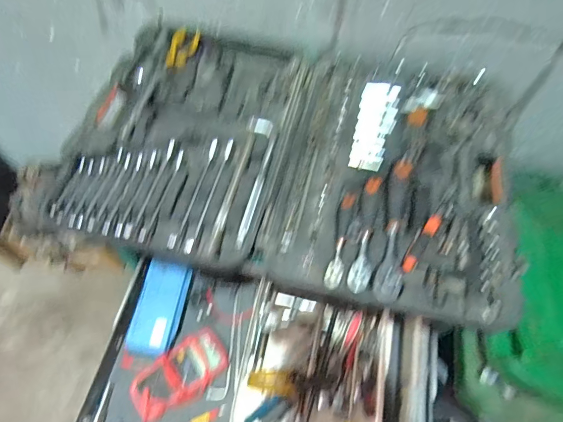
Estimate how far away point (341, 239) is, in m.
0.532
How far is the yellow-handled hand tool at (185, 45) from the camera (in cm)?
72.6
